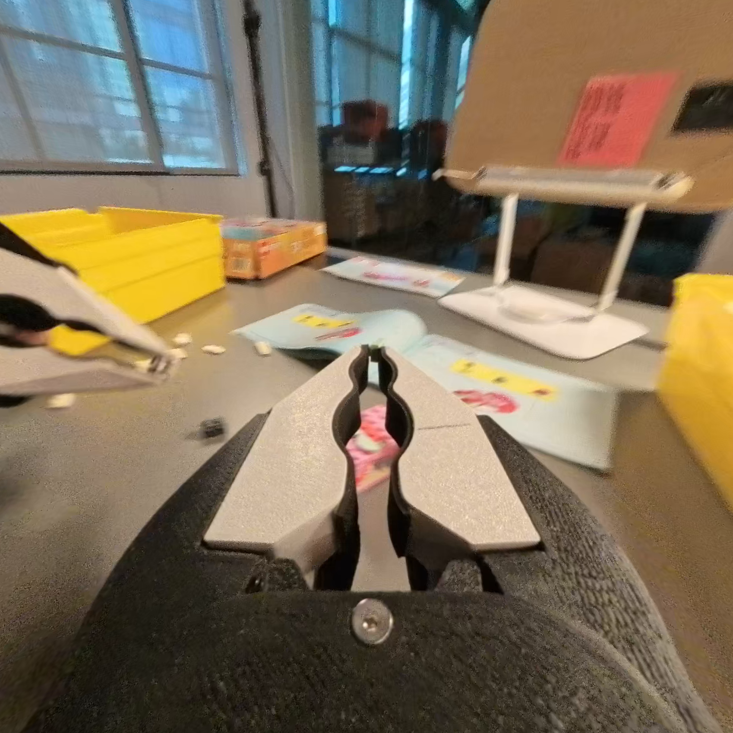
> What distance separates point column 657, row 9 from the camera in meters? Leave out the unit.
0.3
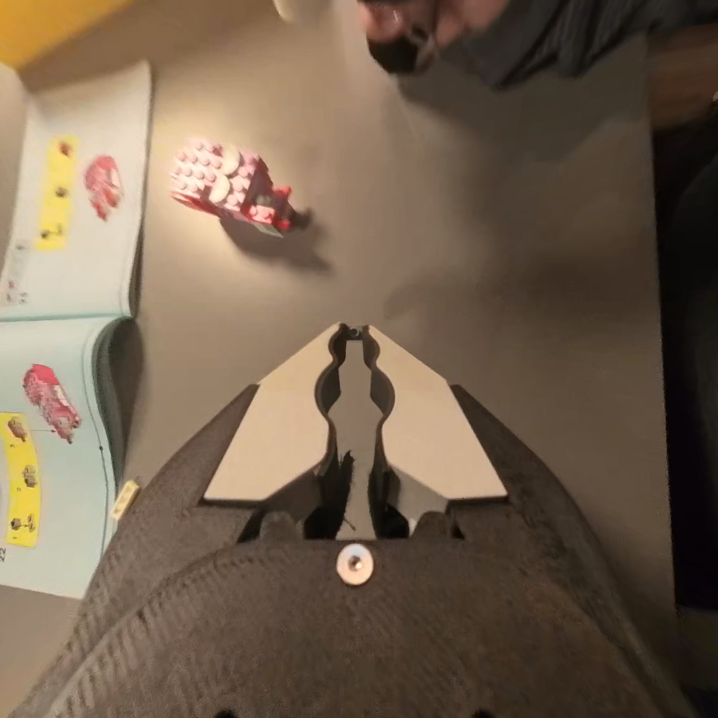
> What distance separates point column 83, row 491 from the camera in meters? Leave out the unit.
0.2
